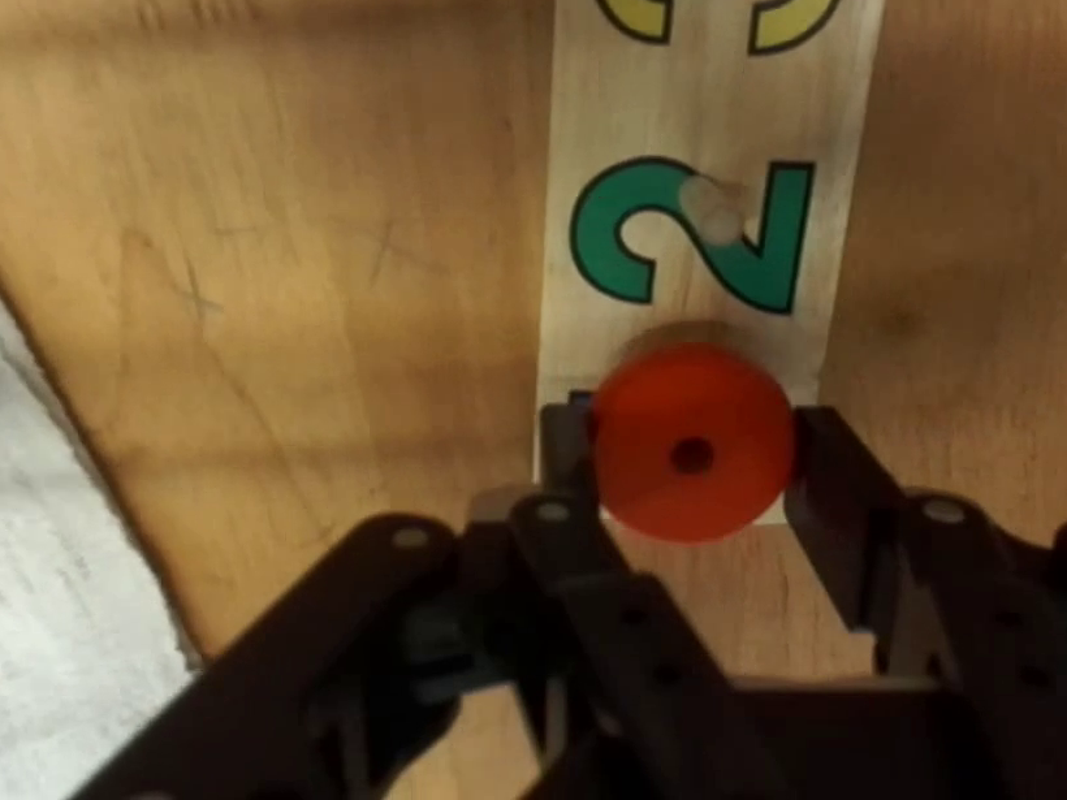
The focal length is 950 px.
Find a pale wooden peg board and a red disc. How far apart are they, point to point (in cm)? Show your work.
Pale wooden peg board: at (691, 102), depth ≈ 17.2 cm
Red disc: at (691, 414), depth ≈ 16.3 cm
Offset across the image ≈ 5.6 cm
Depth offset = 17.2 - 16.3 = 0.9 cm
Straight-line distance = sqrt(offset across the image^2 + depth offset^2) = sqrt(5.6^2 + 0.9^2) = 5.7 cm
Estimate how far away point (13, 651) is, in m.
0.21
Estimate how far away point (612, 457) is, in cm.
16.5
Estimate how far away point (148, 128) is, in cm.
17.5
